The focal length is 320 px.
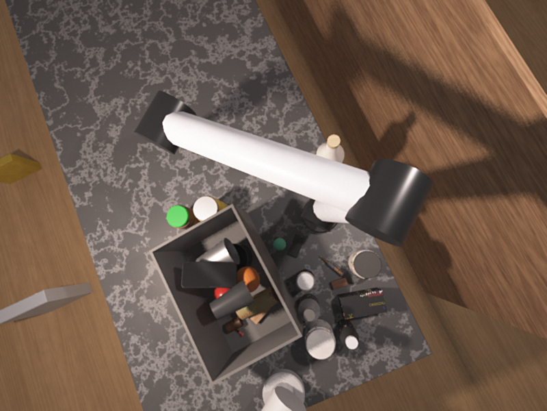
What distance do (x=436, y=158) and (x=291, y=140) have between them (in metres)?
0.450

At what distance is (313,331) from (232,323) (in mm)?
262

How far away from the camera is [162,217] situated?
1090 mm

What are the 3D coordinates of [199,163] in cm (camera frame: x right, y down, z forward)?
(-25.9, -14.7, 110.1)

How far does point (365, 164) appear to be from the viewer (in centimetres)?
160.9

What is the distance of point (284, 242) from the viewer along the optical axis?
1.005m

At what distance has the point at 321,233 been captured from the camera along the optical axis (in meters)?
1.025

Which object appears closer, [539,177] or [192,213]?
[539,177]

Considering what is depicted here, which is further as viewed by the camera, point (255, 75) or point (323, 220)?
point (255, 75)

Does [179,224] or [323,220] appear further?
[179,224]

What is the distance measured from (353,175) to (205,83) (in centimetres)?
86.7

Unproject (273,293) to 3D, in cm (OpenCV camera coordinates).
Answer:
(-0.1, 26.4, 94.5)

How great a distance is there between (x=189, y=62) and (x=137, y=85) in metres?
0.209

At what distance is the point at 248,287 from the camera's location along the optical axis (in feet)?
2.933

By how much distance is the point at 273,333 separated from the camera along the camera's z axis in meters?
0.961

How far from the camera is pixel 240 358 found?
0.873m

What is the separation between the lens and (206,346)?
854 mm

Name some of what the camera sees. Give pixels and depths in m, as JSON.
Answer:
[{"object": "bottle", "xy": [309, 307], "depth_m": 0.841}, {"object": "cylinder", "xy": [234, 325], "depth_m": 0.982}, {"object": "can", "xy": [260, 303], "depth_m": 0.942}, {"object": "jar", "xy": [365, 264], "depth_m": 0.895}]
